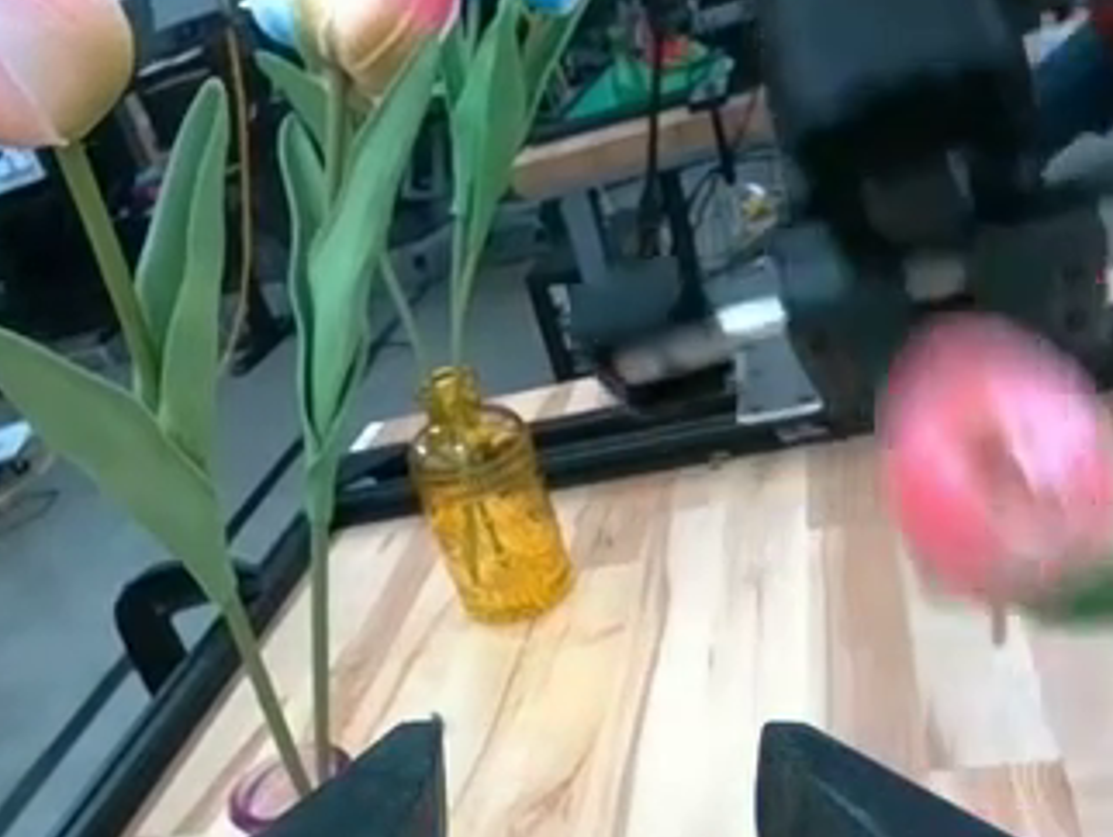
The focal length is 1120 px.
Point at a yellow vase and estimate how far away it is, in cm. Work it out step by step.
Pixel: (475, 472)
Edge pixels: (442, 367), (523, 621)
Span in pixels = √((523 − 442)² + (621 − 367)²) = 267 px
True span ≈ 13.6 cm
Distance = focal length × true span ÷ span in pixels = 1120 × 13.6 ÷ 267 = 57.0 cm
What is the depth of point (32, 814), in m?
2.264
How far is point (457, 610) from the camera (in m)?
0.618
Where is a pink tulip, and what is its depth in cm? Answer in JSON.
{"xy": [15, 19], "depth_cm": 17.3}
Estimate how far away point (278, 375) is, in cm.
457.0
